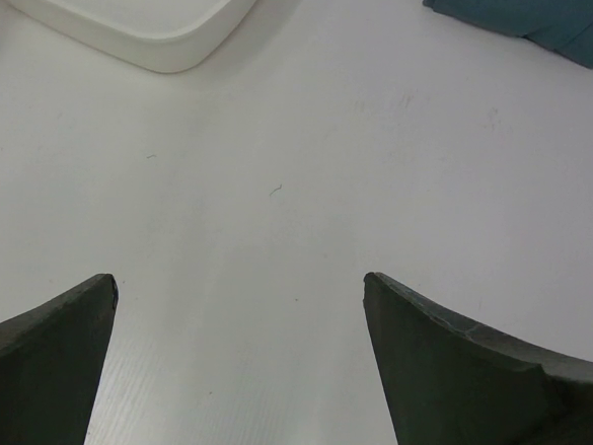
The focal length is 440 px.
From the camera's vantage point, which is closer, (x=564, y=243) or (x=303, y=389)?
(x=303, y=389)

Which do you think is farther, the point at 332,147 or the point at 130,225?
the point at 332,147

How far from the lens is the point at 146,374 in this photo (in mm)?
357

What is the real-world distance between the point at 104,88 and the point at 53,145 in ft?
0.29

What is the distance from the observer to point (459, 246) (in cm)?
42.8

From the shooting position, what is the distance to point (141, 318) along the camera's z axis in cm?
37.5

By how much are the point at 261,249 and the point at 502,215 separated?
0.23 meters

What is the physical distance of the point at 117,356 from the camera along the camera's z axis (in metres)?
0.36

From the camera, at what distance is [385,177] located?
0.45m

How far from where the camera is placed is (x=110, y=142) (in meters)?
0.45

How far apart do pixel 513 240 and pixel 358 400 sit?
211mm

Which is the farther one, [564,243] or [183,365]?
[564,243]

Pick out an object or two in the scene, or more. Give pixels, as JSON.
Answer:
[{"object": "tub", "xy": [149, 27]}]

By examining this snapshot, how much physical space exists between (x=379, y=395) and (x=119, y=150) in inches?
13.52

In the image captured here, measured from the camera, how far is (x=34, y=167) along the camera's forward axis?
0.43 metres

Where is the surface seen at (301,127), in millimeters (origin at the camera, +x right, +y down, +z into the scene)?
(4, -101, 470)

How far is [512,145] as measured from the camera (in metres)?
0.48

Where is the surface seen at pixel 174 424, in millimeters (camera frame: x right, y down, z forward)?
(-99, 165, 344)
